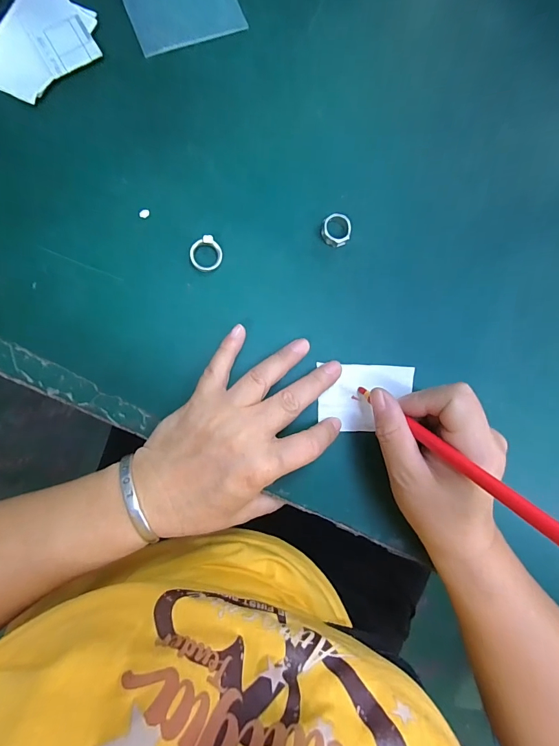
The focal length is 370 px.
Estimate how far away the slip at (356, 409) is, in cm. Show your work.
Endpoints: (322, 393), (410, 393)
Physical span ~ 6.5 cm
Span in pixels = 410 - 322 = 88 px
Distance = focal length * physical span / span in pixels = 370 * 6.5 / 88 = 27.3 cm
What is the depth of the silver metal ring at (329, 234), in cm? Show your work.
Endpoints: (335, 212), (335, 248)
Physical span ~ 2.6 cm
Span in pixels = 248 - 212 = 36 px
Distance = focal length * physical span / span in pixels = 370 * 2.6 / 36 = 26.7 cm
